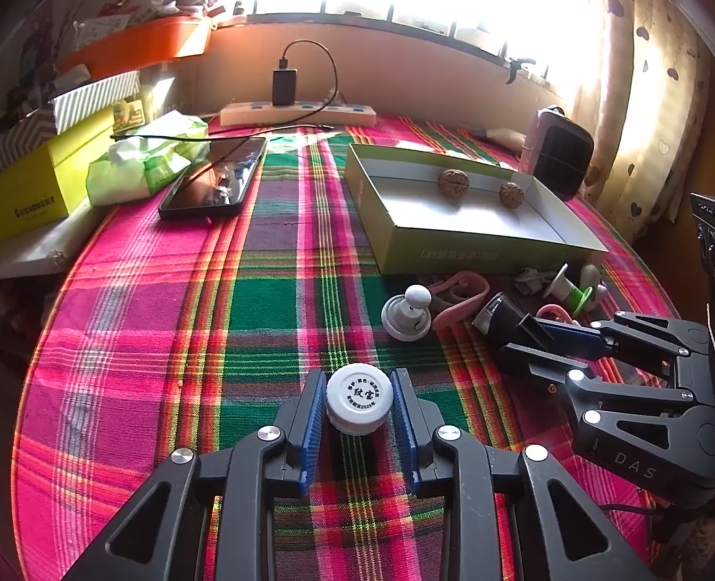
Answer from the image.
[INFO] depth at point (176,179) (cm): 23.7
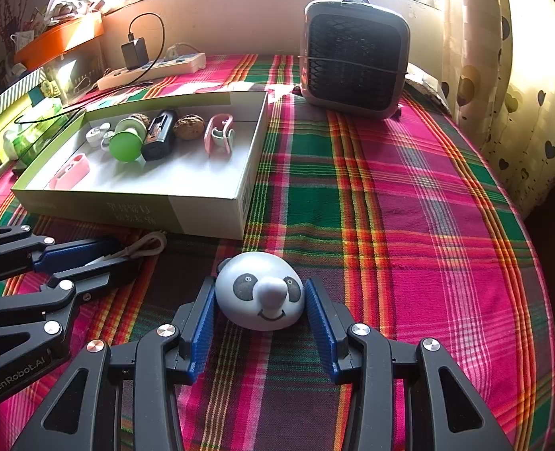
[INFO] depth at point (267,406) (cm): 9.1
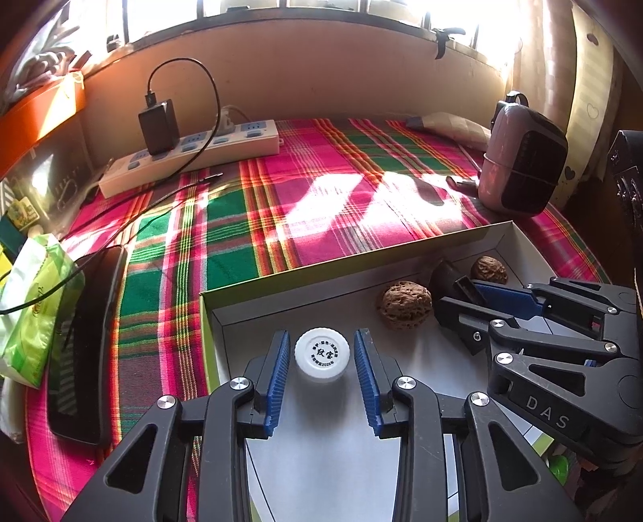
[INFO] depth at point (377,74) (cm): 33.9
